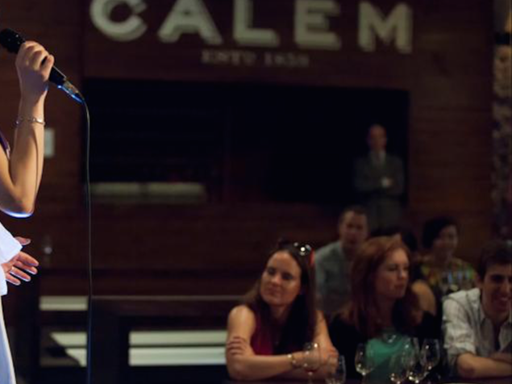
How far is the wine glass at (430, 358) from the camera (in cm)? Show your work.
Edges: (425, 338), (427, 375)
Physical size ≈ 10.3 cm
Apparent size = √((427 − 425)² + (375 − 338)²) = 37 px
Focal length ≈ 1790 px
Distance from the camera = focal length × physical size / apparent size = 1790 × 10.3 / 37 = 498.3 cm
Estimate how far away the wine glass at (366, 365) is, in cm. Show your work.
Edges: (357, 346), (365, 381)
Physical size ≈ 10.3 cm
Apparent size = √((365 − 357)² + (381 − 346)²) = 36 px
Distance from the camera = focal length × physical size / apparent size = 1790 × 10.3 / 36 = 512.1 cm
